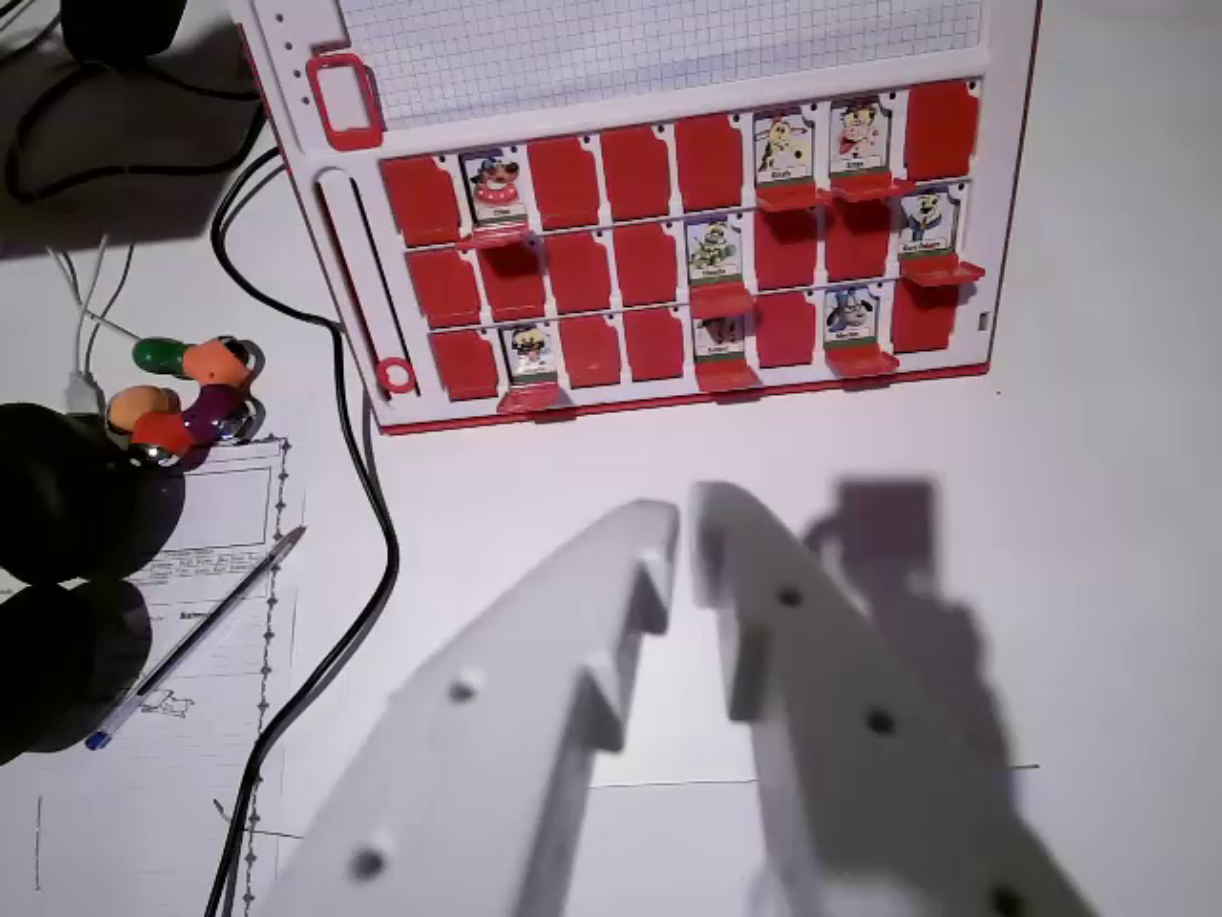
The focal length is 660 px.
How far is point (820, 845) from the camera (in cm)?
5.0
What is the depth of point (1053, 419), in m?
0.320
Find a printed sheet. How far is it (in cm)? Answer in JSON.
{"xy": [220, 507], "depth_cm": 35.3}
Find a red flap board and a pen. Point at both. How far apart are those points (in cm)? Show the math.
Red flap board: pixel (392, 268), depth ≈ 30.6 cm
Pen: pixel (191, 639), depth ≈ 33.4 cm
Offset in the image plane ≈ 21.1 cm
Depth offset = 33.4 − 30.6 = 2.8 cm
Total distance = √(offset in the image plane² + depth offset²) = √(21.1² + 2.8²) = 21.3 cm
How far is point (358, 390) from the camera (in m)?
0.364
